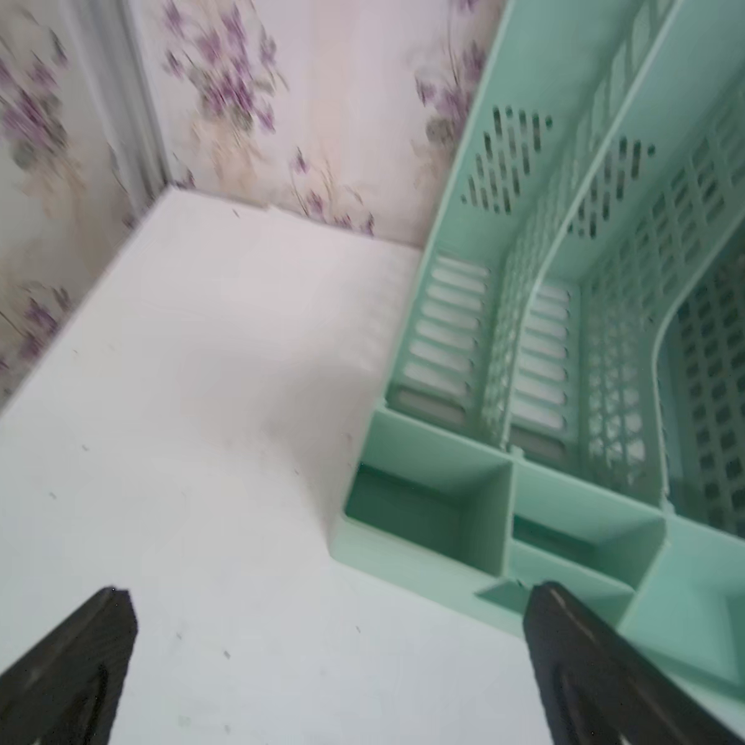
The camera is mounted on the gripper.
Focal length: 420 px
- Ignoring left-right and up-down, how far ahead of the fingers along the gripper's axis is the organizer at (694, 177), in m? Leave out the unit.
= 0.255
- If the end effector should aim straight at the organizer, what in-plane move is needed, in m?
= 0.252 right, 0.068 up
